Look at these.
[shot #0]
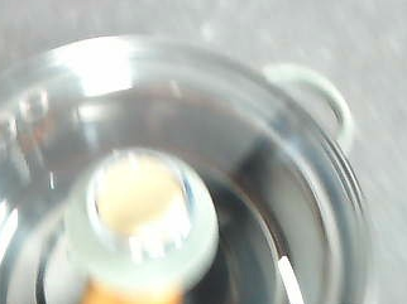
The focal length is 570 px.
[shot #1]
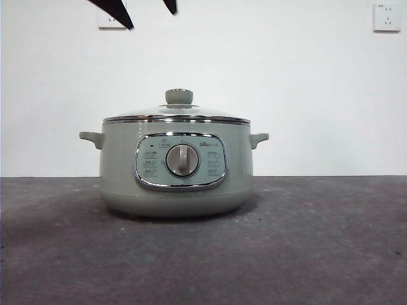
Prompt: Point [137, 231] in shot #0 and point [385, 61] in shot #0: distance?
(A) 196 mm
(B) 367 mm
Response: (B)

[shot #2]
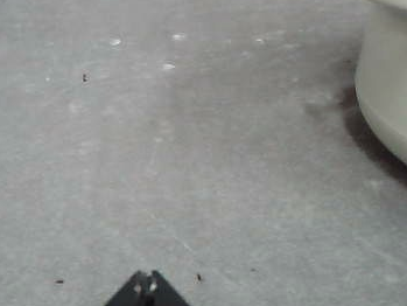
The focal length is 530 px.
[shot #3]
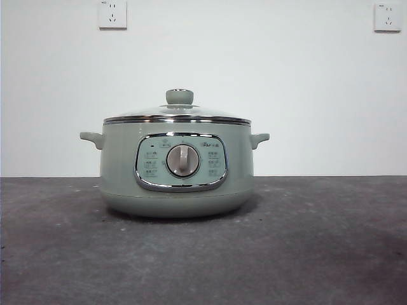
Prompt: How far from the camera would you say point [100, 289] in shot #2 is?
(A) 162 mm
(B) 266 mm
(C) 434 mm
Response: (B)

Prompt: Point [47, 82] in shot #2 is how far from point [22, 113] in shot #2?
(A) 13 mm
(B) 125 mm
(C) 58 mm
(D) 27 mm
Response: (C)

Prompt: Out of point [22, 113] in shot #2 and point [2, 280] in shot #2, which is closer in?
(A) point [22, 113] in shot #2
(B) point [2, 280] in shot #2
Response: (B)

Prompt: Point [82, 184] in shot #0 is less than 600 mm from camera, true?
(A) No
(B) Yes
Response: (B)

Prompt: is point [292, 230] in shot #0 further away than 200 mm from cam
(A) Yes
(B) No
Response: (A)

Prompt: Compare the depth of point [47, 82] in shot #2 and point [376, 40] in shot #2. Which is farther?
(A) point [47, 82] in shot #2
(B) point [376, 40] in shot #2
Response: (A)

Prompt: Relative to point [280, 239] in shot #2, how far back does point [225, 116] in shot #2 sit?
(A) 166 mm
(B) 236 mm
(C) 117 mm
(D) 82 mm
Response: (C)

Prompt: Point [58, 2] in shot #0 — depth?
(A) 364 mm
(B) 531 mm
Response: (B)

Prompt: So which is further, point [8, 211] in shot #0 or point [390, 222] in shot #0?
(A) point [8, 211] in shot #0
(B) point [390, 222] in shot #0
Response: (B)

